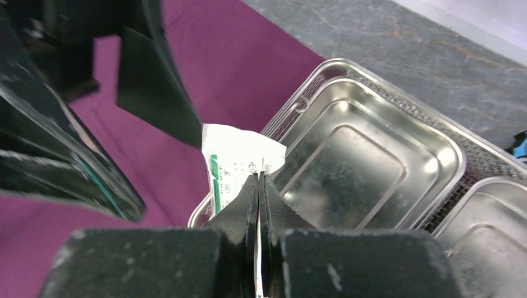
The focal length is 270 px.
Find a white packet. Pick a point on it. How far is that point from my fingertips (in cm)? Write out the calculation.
Where the fingertips would meet: at (259, 180), depth ≈ 15.0 cm
White packet: at (242, 153), depth ≈ 15.5 cm
Forward = object depth - fingertip depth = 15.5 - 15.0 = 0.5 cm
Right of the fingertips ≈ -1.0 cm
Down from the fingertips ≈ -1.5 cm
Straight-line distance = √(forward² + right² + down²) = √(0.5² + (-1.0)² + (-1.5)²) = 1.9 cm
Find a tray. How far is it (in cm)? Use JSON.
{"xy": [480, 233], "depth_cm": 26.7}
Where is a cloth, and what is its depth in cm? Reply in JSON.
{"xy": [246, 64], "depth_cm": 39.4}
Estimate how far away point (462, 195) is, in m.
0.246
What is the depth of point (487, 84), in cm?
30.0
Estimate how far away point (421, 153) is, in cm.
29.4
